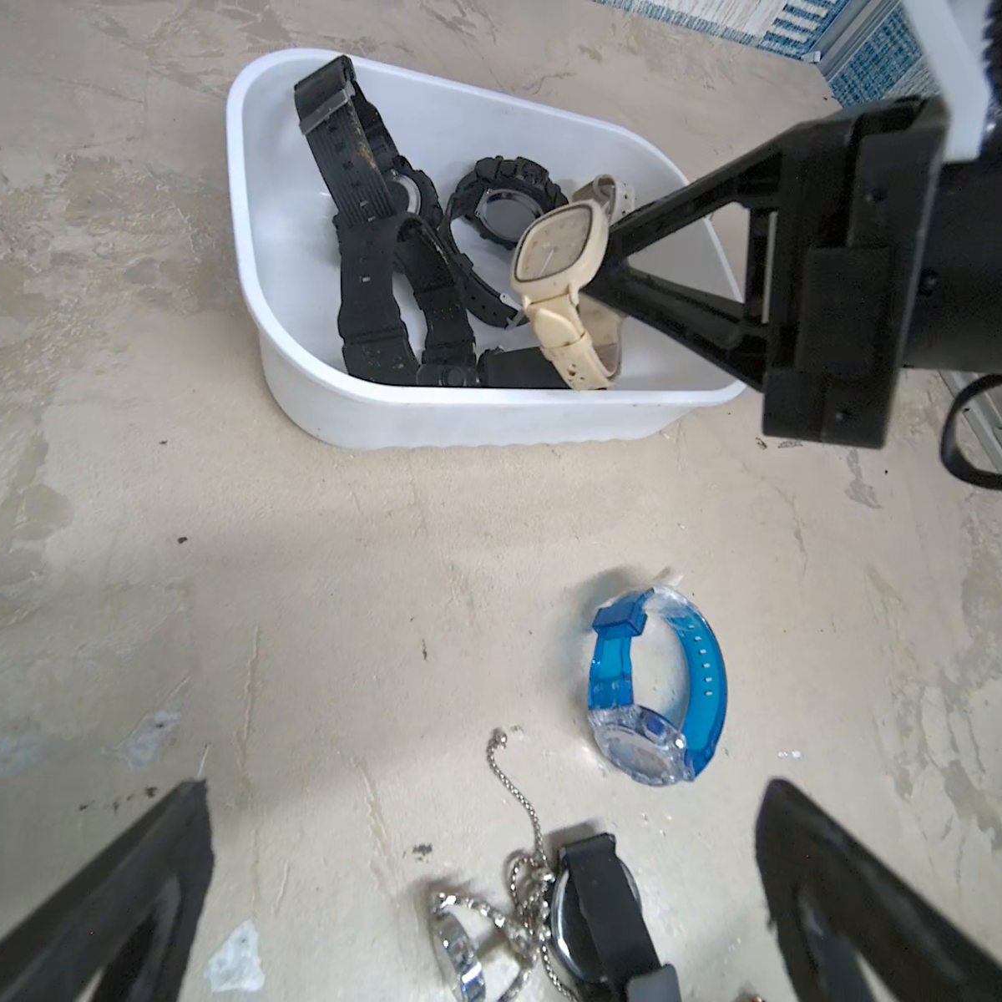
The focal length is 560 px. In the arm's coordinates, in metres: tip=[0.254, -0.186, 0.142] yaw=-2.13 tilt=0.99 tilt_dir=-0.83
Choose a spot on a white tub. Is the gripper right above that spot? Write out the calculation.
White tub: pixel (450, 123)
Going straight down, the gripper lands at: (353, 796)
Offset right in the picture ≈ 0.008 m
Offset up in the picture ≈ 0.273 m
Picture right, in the arm's axes = (cos(yaw), sin(yaw)) = (cos(-2.13), sin(-2.13)) = (-0.531, -0.848)
Picture up, in the arm's axes = (-sin(yaw), cos(yaw)) = (0.848, -0.531)
Move = offset right * picture right + offset up * picture up = 0.008 * (-0.531, -0.848) + 0.273 * (0.848, -0.531) = (0.227, -0.152) m
Target = tip + move = (0.254, -0.186) + (0.227, -0.152) = (0.481, -0.338) m
Length of the move = sqrt(0.227^2 + (-0.152)^2) = 0.273 m
Lined up (within 0.02 m)? 0.273 >= 0.02, so no
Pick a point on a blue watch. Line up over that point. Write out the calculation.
Blue watch: pixel (661, 753)
Going straight down, the gripper lands at: (353, 796)
Offset right in the picture ≈ 0.108 m
Offset up in the picture ≈ 0.014 m
Picture right, in the arm's axes = (cos(yaw), sin(yaw)) = (cos(-2.13), sin(-2.13)) = (-0.531, -0.848)
Picture up, in the arm's axes = (-sin(yaw), cos(yaw)) = (0.848, -0.531)
Move = offset right * picture right + offset up * picture up = 0.108 * (-0.531, -0.848) + 0.014 * (0.848, -0.531) = (-0.045, -0.099) m
Target = tip + move = (0.254, -0.186) + (-0.045, -0.099) = (0.209, -0.285) m
Length of the move = sqrt((-0.045)^2 + (-0.099)^2) = 0.109 m
Lined up to begin with (within 0.02 m)? 0.109 >= 0.02, so no
